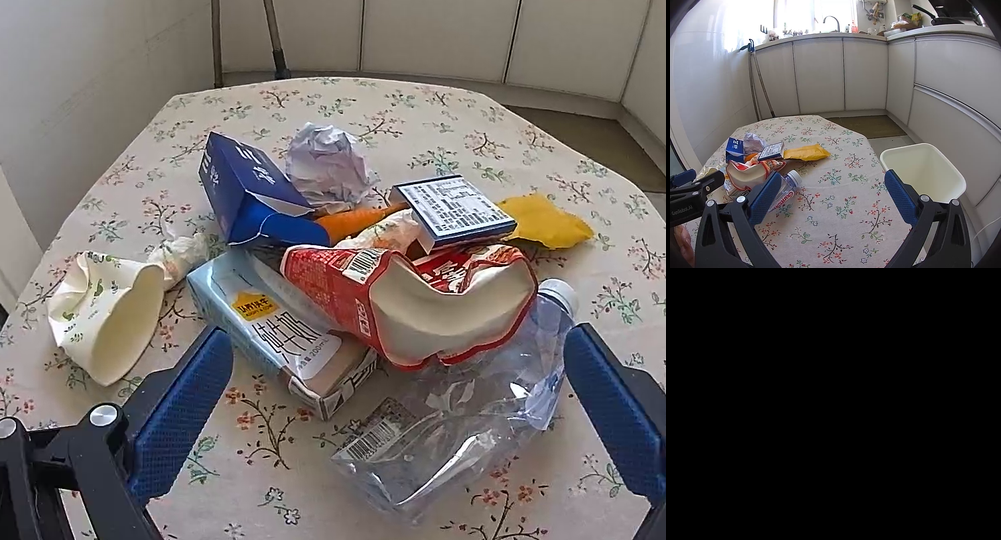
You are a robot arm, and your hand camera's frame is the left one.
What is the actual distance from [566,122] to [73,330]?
1.161 meters

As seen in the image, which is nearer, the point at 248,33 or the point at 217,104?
the point at 217,104

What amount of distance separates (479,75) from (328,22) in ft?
1.353

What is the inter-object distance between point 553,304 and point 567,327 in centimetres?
1.6

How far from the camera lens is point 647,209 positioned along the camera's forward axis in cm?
32.4

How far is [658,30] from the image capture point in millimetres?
660

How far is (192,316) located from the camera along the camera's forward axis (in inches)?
10.34

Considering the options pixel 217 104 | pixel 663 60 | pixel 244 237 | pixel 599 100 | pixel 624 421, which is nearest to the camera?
pixel 624 421

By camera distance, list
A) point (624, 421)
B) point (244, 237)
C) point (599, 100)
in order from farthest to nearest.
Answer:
point (599, 100)
point (244, 237)
point (624, 421)

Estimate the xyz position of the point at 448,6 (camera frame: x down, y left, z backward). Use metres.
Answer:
(-0.620, -0.256, -0.796)

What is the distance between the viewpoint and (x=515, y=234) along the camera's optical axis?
25.3cm

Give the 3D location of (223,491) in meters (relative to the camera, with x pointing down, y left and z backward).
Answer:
(0.116, 0.061, -0.188)

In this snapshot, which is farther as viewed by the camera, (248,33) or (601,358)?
(248,33)

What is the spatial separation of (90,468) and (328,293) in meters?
0.145

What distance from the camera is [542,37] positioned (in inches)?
32.06

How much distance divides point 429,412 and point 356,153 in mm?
179

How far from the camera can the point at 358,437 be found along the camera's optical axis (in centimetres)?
18.0

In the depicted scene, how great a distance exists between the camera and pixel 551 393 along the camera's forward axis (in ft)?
0.600

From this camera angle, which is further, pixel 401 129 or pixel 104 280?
pixel 401 129

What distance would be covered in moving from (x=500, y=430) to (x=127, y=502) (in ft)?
0.546

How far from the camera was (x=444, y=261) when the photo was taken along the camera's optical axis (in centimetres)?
22.4

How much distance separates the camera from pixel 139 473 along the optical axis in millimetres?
67

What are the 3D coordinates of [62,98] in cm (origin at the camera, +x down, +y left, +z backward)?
(-21.3, 38.5, -43.8)
